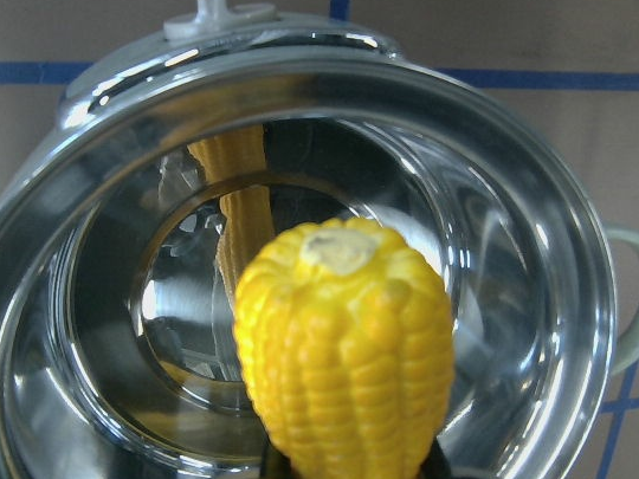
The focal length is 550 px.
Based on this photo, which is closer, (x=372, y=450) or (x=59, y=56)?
(x=372, y=450)

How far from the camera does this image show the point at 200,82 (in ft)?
0.505

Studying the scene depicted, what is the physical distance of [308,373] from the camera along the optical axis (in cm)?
10.1

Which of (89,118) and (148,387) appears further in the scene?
(148,387)

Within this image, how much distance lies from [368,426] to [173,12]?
8.92 inches

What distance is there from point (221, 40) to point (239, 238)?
10.2 cm

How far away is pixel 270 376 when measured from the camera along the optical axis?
0.347ft

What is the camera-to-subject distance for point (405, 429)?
0.369 feet

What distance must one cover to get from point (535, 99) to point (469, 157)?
6.20 inches

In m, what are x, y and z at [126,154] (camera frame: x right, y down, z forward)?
(-0.055, -0.024, 0.154)

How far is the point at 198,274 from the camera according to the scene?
25.5 cm

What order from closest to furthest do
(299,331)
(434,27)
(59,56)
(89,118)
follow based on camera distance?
(299,331)
(89,118)
(59,56)
(434,27)

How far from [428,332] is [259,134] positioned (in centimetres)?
14.9

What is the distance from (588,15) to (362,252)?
0.281 meters

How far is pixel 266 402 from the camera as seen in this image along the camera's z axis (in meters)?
0.111

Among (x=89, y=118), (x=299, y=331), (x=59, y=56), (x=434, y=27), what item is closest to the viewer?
(x=299, y=331)

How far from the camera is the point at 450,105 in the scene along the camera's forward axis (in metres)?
0.172

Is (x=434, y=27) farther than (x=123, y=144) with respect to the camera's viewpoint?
Yes

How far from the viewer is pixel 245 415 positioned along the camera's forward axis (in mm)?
276

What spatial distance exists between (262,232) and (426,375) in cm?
15.1

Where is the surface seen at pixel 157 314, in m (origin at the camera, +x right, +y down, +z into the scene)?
(-0.078, 0.036, 0.262)

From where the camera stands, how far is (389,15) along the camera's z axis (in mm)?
287

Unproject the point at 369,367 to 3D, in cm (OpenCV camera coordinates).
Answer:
(0.9, 2.3, 10.0)
